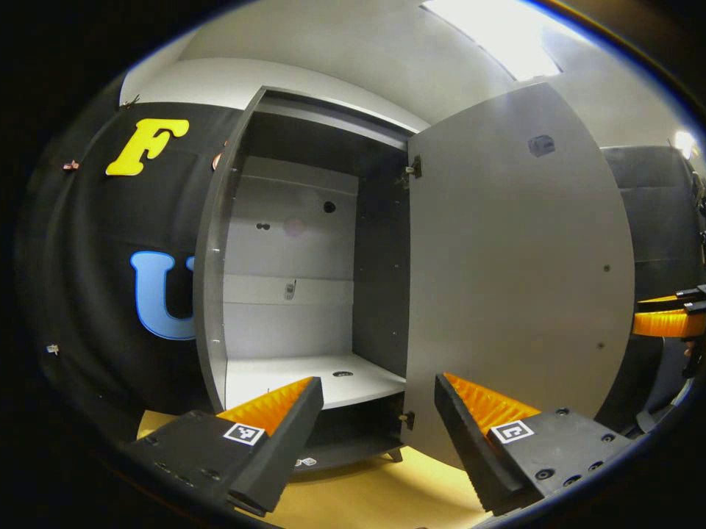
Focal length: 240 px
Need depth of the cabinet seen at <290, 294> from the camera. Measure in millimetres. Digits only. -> 593
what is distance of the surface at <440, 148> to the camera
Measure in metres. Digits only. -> 0.387
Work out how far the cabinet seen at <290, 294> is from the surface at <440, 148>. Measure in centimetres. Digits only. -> 52.3
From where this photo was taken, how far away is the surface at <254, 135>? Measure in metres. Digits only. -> 0.434
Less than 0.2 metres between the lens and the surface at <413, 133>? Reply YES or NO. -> NO
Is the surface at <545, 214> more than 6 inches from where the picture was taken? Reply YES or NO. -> YES
